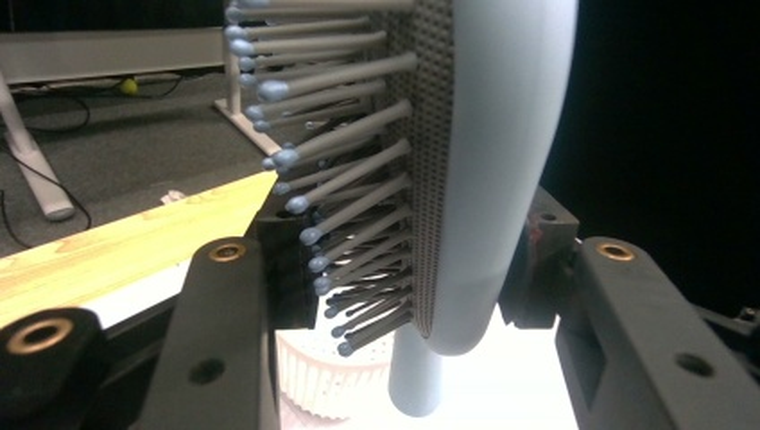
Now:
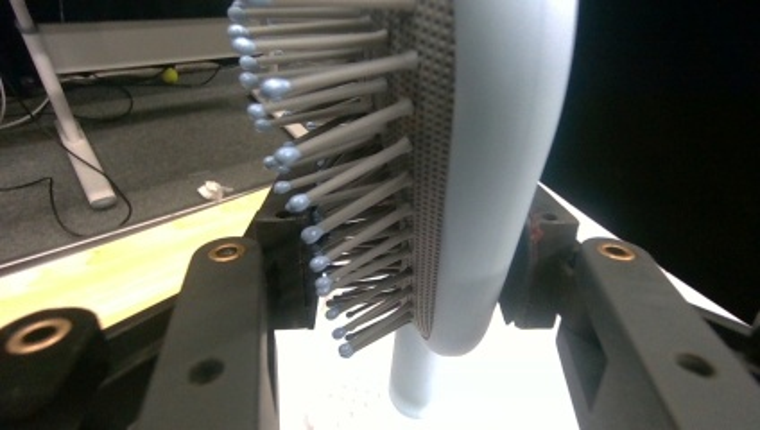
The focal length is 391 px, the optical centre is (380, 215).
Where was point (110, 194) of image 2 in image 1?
[67, 205]
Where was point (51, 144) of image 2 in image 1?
[1, 156]
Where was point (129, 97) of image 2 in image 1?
[86, 108]
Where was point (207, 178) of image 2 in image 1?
[170, 187]
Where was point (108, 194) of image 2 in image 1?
[65, 205]
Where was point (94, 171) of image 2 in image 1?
[49, 182]
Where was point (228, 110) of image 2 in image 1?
[190, 120]
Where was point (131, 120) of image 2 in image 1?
[89, 132]
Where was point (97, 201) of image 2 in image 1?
[53, 213]
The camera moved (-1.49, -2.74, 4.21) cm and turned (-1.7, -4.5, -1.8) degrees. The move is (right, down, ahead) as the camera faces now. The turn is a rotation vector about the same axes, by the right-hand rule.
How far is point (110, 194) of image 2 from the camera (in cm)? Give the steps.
Match in image 1: (67, 205)
Lens distortion: small
Corrected for the turn = (67, 205) rotated by (1.7, 4.5, 1.8) degrees = (115, 185)
Shift in y = 185 - 194 = -9 px, too small to triangulate
Depth by eye: about 117.8 cm
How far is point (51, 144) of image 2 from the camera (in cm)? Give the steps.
Match in image 1: (1, 156)
Lens distortion: small
Corrected for the turn = (1, 156) rotated by (1.7, 4.5, 1.8) degrees = (57, 138)
Shift in x = 57 - 51 = 6 px, too small to triangulate
Depth by eye: about 130.9 cm
